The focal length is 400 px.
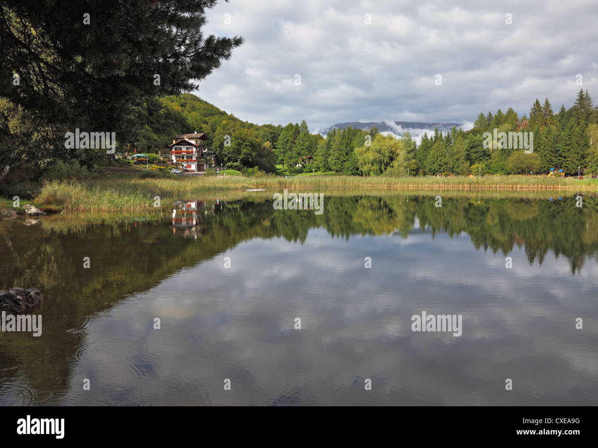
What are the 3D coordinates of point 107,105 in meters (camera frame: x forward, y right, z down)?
(8.77, -4.24, -2.62)

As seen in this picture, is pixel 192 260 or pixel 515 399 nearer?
pixel 515 399

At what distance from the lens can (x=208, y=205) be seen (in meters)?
36.5

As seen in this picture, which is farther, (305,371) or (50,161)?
(50,161)

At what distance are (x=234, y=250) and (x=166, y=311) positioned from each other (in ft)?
23.8

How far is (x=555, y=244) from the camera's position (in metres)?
16.6

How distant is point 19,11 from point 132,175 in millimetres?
48391

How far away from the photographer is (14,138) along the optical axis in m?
21.4

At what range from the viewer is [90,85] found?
8.80 metres

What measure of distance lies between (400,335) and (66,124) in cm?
853

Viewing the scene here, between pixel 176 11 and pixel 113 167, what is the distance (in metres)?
57.7

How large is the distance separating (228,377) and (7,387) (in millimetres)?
2994

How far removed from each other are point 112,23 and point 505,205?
35209mm

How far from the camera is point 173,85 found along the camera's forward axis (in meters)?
9.45

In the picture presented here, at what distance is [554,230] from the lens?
797 inches

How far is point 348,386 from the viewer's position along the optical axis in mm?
5529

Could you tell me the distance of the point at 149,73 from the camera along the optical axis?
8502 millimetres

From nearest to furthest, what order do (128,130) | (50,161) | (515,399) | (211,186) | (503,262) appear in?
(515,399) < (128,130) < (503,262) < (50,161) < (211,186)

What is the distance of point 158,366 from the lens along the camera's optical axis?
6.07 m

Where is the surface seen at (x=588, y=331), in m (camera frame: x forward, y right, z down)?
(7.46, 5.44, 2.03)

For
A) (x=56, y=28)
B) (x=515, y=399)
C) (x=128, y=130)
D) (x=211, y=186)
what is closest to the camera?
(x=515, y=399)

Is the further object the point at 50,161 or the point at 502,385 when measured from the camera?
the point at 50,161

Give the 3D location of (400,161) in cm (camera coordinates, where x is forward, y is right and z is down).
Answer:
(7704, 1969, -1217)
